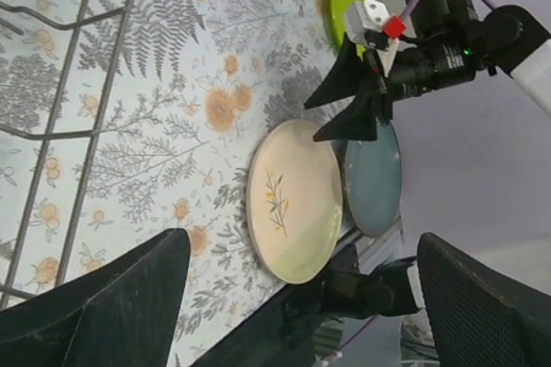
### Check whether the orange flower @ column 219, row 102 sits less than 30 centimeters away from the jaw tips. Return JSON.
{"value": false}

